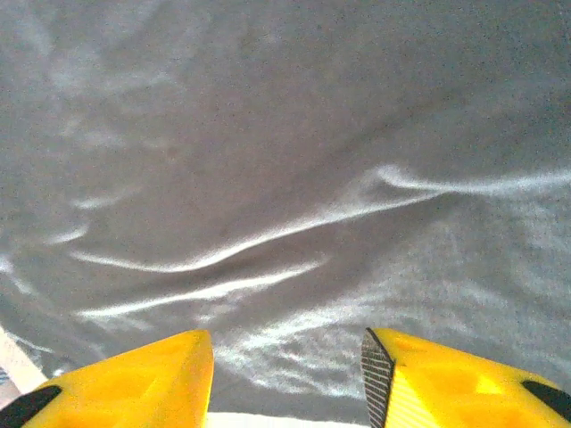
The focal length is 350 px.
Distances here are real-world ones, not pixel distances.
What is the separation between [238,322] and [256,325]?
0.047 feet

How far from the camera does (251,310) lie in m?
0.222

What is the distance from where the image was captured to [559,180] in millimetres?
118

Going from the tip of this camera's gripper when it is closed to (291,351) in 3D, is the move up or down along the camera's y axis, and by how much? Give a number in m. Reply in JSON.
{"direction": "down", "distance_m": 0.052}

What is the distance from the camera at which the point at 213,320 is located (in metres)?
0.246

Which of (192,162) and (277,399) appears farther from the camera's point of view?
(277,399)

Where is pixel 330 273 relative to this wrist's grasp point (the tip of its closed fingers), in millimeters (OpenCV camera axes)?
(24, -5, 87)

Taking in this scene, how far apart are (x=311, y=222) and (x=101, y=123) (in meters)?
0.140

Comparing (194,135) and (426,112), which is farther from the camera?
(194,135)

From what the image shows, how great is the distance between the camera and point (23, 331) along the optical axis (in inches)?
17.84

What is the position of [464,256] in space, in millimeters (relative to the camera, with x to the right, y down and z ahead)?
(76, 17, 145)

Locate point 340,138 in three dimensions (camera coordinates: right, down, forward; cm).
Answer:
(2.5, -3.2, 14.6)

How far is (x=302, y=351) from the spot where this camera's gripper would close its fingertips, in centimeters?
13.5

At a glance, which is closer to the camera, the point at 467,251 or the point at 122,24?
the point at 467,251

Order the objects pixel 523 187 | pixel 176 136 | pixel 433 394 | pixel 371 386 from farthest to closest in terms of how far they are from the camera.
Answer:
pixel 176 136
pixel 523 187
pixel 371 386
pixel 433 394

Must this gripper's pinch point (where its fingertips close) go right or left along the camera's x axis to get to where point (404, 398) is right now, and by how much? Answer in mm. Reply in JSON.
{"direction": "right", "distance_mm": 21}

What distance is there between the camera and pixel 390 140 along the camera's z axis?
5.42 inches

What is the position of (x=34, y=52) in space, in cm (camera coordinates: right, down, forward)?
(-14.7, -9.7, 20.6)

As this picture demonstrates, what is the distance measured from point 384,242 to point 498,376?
9.7cm

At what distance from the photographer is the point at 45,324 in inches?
15.95

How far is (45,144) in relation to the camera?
9.53 inches

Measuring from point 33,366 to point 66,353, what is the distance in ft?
0.485

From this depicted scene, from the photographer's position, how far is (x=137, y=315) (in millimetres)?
294

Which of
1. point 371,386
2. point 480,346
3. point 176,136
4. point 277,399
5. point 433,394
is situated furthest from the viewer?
point 277,399

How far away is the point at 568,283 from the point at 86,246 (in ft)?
0.997

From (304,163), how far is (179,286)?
5.54 inches

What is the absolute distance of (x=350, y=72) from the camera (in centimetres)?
13.3
